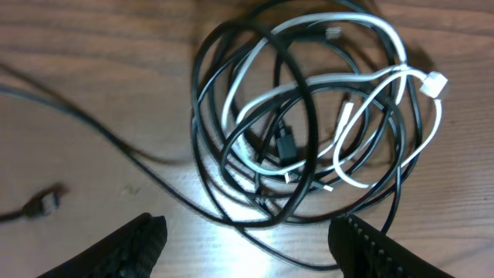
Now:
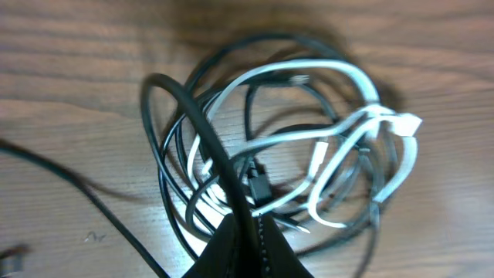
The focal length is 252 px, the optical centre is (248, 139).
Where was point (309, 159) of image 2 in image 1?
[335, 122]
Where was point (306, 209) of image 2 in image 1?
[331, 171]
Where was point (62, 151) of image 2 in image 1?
[104, 107]
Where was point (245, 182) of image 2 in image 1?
[273, 142]
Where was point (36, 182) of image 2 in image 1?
[80, 136]
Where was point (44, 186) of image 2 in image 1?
[87, 140]
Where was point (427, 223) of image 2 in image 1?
[449, 193]
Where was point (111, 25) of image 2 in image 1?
out of view
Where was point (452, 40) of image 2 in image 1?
[487, 1]
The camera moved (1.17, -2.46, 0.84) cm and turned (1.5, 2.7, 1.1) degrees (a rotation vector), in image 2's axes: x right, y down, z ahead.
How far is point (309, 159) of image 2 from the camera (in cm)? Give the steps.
Same point in image 1: (335, 122)
Lens distortion: small
Without the rotation = (335, 122) rotated by (-1.5, -2.7, -1.1) degrees = (322, 127)
Shift in y = 127 − 159 = -32 px
Pixels from centre = 127 − 139 = -12 px
Depth = (focal length × move down − pixels from centre × move ahead) / shift = (252 × (-2.46) − (-12) × 0.84) / (-32) = (-619.92 − (-10.08)) / (-32) = -609.84 / (-32) = 19.1 cm
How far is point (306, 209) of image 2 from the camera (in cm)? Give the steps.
Same point in image 1: (331, 171)
Lens distortion: small
Without the rotation = (331, 171) rotated by (-1.5, -2.7, -1.1) degrees = (319, 176)
Shift in y = 176 − 209 = -33 px
Pixels from centre = 176 − 139 = 37 px
Depth = (focal length × move down − pixels from centre × move ahead) / shift = (252 × (-2.46) − 37 × 0.84) / (-33) = (-619.92 − 31.08) / (-33) = -651 / (-33) = 19.7 cm
